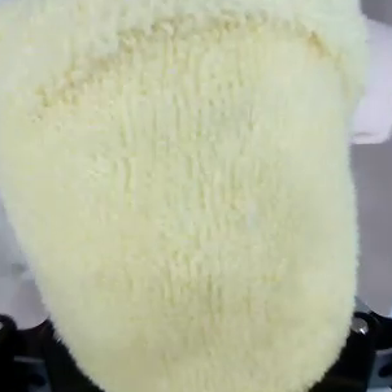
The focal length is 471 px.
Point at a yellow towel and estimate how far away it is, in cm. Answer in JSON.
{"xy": [174, 180], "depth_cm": 7.1}
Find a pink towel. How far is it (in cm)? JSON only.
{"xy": [391, 83], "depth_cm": 24.7}
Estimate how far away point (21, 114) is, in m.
0.071
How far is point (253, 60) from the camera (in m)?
0.070
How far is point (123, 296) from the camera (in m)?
0.076
